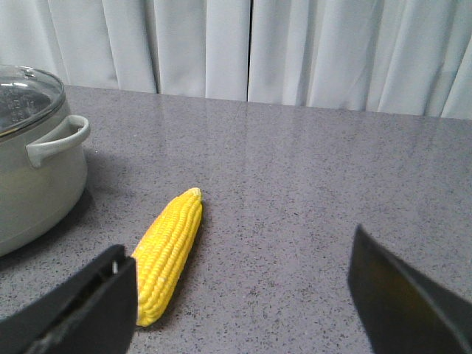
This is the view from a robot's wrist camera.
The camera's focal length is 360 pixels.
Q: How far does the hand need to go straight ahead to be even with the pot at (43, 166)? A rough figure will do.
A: 24 centimeters
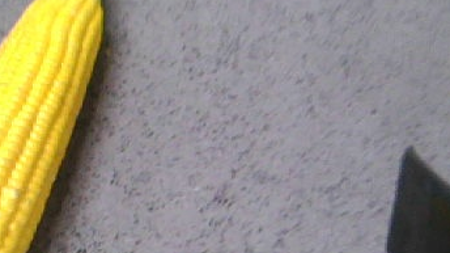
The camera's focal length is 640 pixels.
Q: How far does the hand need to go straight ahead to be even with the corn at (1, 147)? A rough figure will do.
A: 13 centimeters
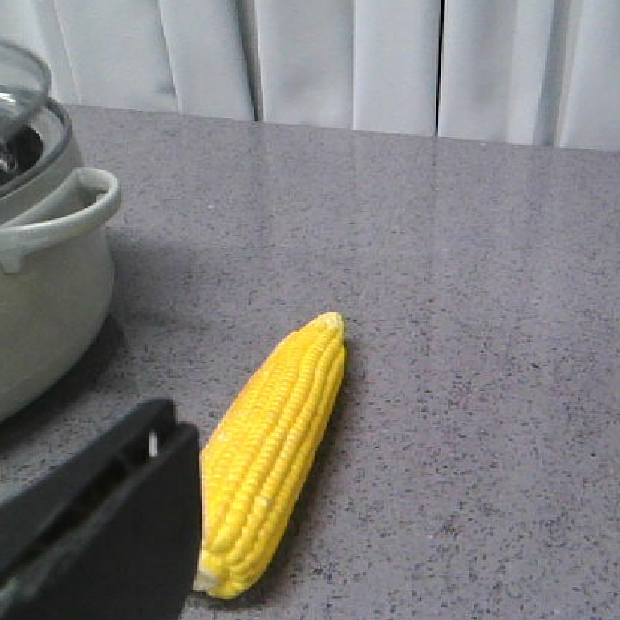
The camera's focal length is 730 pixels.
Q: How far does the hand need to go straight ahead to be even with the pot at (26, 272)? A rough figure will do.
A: 24 centimeters
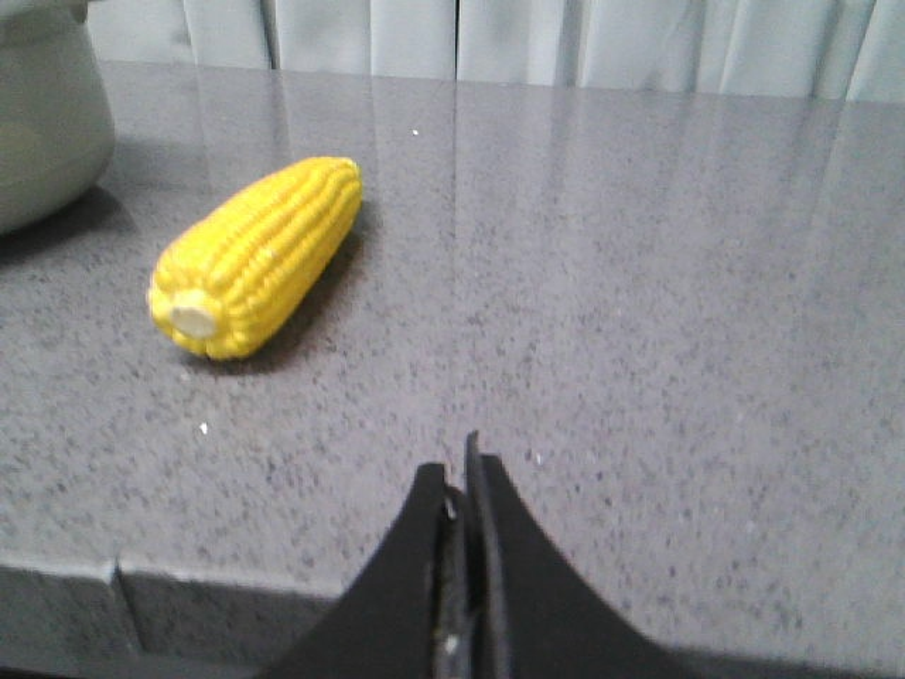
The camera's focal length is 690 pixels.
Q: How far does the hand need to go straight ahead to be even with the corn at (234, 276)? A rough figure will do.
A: 15 centimeters
